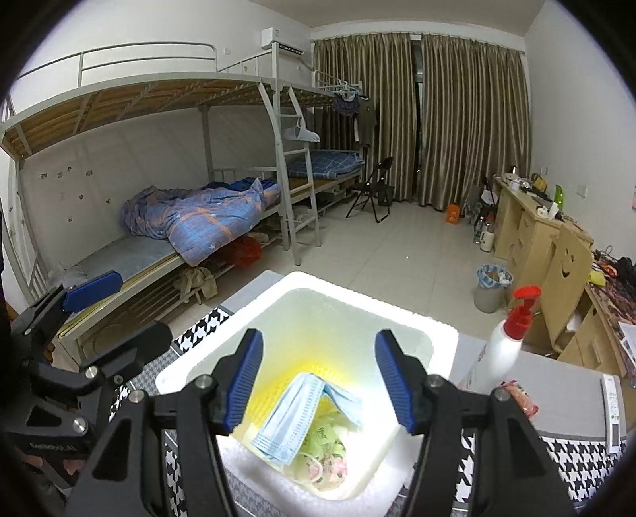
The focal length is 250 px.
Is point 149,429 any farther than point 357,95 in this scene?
No

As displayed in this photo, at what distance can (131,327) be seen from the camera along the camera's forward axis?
123.5 cm

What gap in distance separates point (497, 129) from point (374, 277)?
2.810 metres

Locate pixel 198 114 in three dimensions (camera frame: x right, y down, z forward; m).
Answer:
(-1.211, -1.572, 1.860)

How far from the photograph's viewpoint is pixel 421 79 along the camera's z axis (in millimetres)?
2465

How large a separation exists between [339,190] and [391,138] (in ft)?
3.819

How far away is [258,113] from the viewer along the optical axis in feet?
8.282

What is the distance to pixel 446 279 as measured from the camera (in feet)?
5.827

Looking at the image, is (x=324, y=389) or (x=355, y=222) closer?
(x=324, y=389)

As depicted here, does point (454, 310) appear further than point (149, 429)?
Yes

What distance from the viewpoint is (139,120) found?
4.471 ft

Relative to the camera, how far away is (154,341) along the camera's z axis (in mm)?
95

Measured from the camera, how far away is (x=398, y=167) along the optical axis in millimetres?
3240

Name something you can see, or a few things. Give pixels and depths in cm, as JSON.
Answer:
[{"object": "white foam box", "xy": [278, 294], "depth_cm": 22.4}, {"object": "crumpled green printed bag", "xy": [326, 446], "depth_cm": 19.1}, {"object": "light blue pleated face mask", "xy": [302, 414], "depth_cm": 18.4}]

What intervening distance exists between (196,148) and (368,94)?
252.9 centimetres

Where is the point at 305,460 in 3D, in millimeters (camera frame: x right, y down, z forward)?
(-13, 178, 179)

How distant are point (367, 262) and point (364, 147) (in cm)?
220.8

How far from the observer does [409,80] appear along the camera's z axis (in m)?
2.466
